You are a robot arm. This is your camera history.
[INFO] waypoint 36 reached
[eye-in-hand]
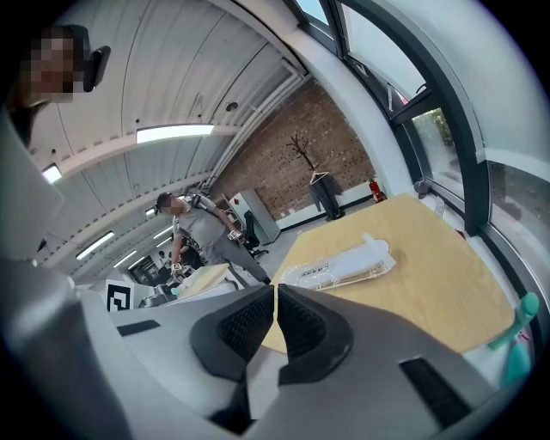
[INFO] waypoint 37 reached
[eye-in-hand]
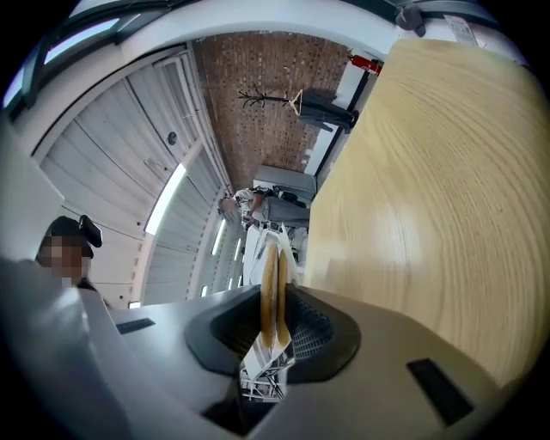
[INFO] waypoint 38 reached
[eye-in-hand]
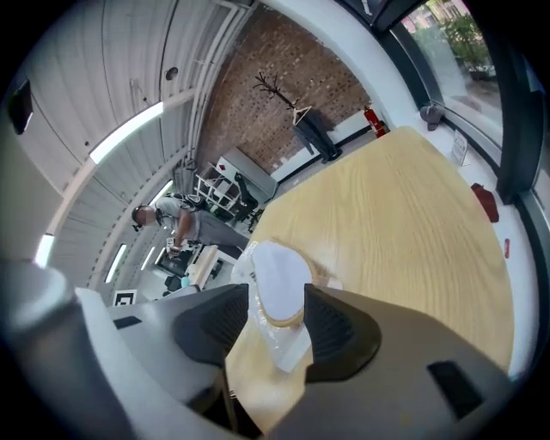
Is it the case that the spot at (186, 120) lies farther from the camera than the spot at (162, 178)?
nope
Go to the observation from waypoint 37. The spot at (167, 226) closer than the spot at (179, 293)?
yep
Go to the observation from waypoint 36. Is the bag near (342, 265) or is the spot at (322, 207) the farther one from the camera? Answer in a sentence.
Checking the bag near (342, 265) against the spot at (322, 207), the farther from the camera turns out to be the spot at (322, 207).
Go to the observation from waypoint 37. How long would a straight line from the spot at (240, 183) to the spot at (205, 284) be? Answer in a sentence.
Measured in 3D, the distance from the spot at (240, 183) to the spot at (205, 284) is 356 cm.
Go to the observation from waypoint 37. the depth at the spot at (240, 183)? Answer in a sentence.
The distance between the camera and the spot at (240, 183) comes out to 418 cm.
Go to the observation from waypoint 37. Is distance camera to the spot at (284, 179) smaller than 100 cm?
nope
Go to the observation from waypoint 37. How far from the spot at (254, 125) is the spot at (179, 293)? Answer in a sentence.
A straight line from the spot at (179, 293) to the spot at (254, 125) would be 429 cm long.
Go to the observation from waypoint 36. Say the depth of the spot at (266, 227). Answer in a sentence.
The camera sees the spot at (266, 227) at a depth of 337 cm.
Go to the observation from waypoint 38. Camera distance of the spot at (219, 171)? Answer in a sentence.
In camera coordinates, the spot at (219, 171) has a depth of 297 cm.
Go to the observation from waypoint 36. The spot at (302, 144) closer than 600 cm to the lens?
yep
